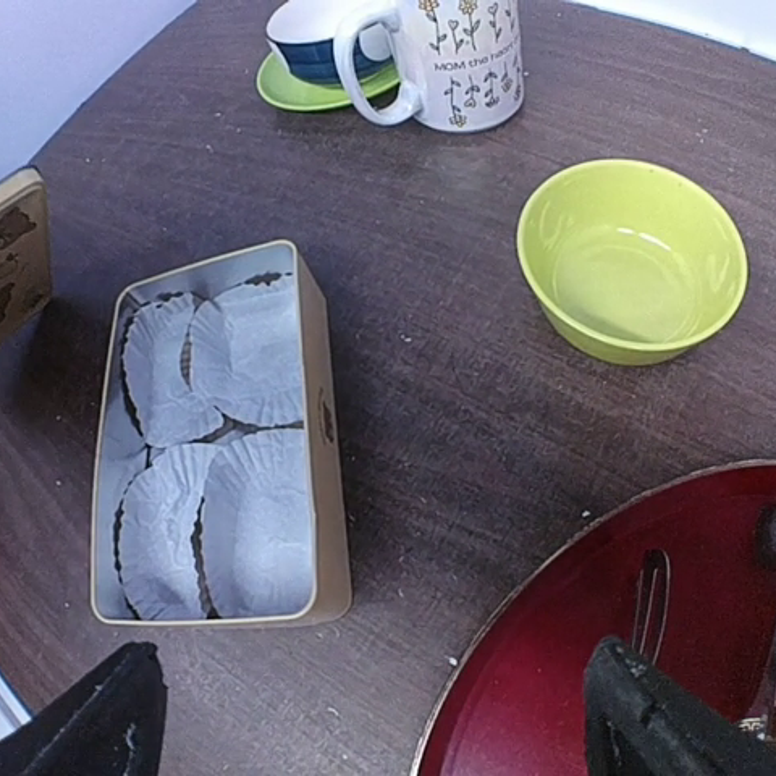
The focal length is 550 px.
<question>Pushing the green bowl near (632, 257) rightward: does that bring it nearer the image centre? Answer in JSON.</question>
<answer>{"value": "no"}</answer>
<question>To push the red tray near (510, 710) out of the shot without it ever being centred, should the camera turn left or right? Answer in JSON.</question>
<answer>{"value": "left"}</answer>
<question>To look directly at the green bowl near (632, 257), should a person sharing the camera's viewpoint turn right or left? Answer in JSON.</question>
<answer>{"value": "right"}</answer>
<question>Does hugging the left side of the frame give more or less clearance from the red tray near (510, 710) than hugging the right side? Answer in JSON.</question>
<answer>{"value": "more"}</answer>
